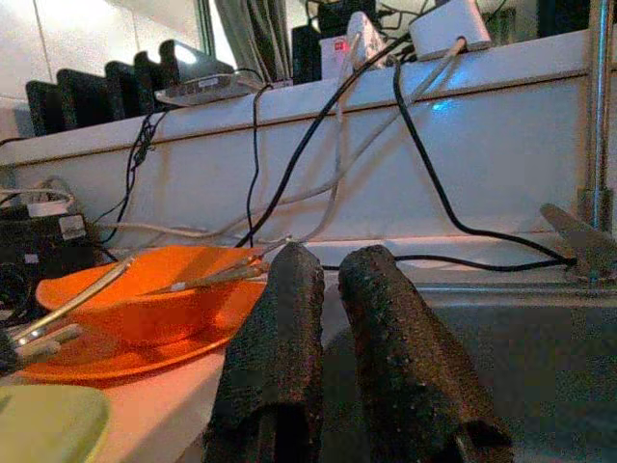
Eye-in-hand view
Please tell me the depth of the point at column 516, row 206 as seen from the camera. (in millimetres) Just the number. Answer: 402
Distance of the point at column 531, row 341 from the lens in millimetres? Just the number. Answer: 343
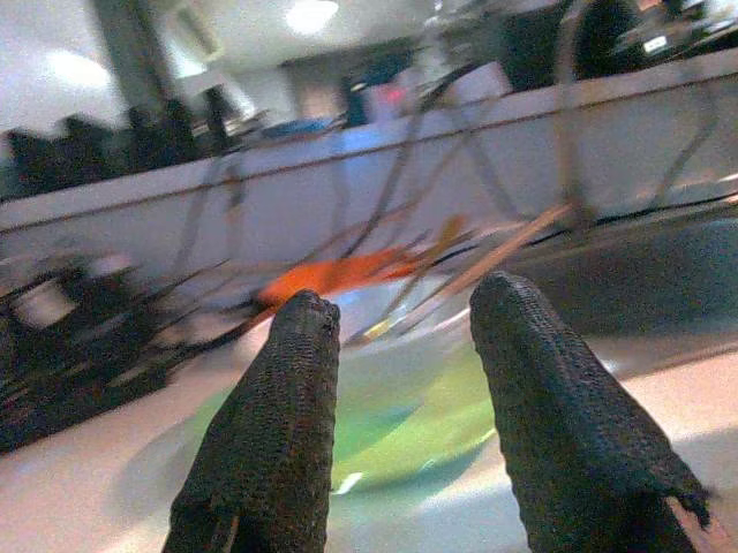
Please tell me the depth of the point at column 238, row 254 as seen from the camera. (in millimetres) Just the number. Answer: 684
Distance of the point at column 713, row 203 from the lens in millimetres? Just the number. Answer: 748
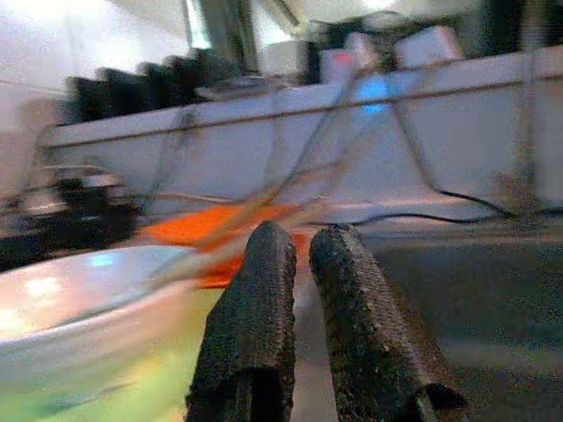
Please tell me the depth of the point at column 439, row 251 as seen from the camera. (in millimetres) Just the number. Answer: 463
Distance of the point at column 486, row 191 from the lens in millimetres? Just the number. Answer: 512
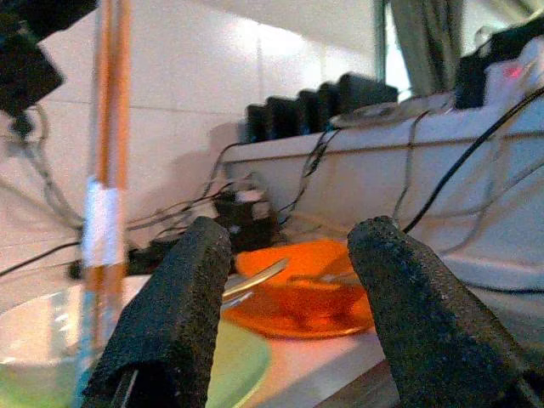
Please tell me the depth of the point at column 48, row 158 as seen from the camera. (in millimetres) Just the number. Answer: 652
Distance of the point at column 285, row 212 from the lens in millimetres? Just the number. Answer: 722
